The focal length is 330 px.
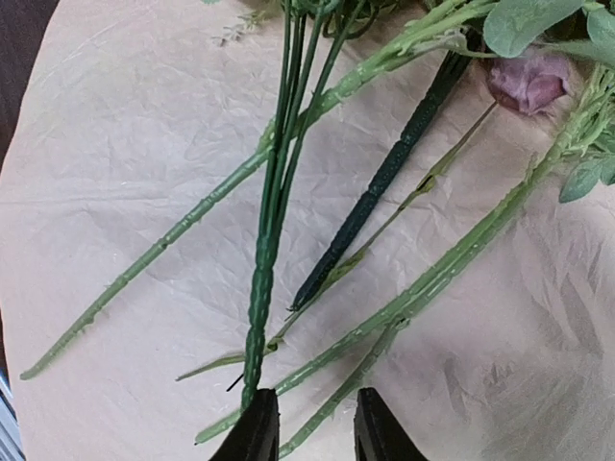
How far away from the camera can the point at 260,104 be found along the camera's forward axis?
0.476ft

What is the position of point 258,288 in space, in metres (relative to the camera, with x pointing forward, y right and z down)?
(0.138, -0.023, 0.026)

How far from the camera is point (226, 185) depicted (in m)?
0.142

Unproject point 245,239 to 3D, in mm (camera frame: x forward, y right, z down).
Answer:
(140, -29, 5)

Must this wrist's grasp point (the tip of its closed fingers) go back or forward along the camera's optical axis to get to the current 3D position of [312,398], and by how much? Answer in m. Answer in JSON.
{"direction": "forward", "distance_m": 0.041}

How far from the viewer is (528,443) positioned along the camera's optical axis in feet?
0.421

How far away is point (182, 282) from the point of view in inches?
5.44

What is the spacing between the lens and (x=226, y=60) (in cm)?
14.8

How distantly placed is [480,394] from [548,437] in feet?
0.224

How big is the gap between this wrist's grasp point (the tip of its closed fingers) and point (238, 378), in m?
0.056

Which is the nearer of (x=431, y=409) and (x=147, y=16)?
(x=431, y=409)

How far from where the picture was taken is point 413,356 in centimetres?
13.4

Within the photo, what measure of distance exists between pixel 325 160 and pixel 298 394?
105mm

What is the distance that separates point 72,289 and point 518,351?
0.762 ft

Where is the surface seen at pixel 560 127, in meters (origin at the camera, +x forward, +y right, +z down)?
(0.141, 0.141, -0.057)

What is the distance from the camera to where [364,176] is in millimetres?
141

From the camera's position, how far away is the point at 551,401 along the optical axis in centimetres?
13.0

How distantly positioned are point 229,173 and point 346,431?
0.132 metres

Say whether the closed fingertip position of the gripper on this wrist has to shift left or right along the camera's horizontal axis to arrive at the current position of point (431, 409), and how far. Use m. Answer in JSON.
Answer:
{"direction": "right", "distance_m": 0.056}

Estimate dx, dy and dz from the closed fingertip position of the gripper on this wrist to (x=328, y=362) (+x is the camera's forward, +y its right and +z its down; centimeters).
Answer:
(4.3, 0.5, 0.4)

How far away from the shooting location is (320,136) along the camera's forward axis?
143 millimetres

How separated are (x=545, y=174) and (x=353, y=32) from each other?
125 mm

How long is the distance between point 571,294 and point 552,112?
3.99 inches
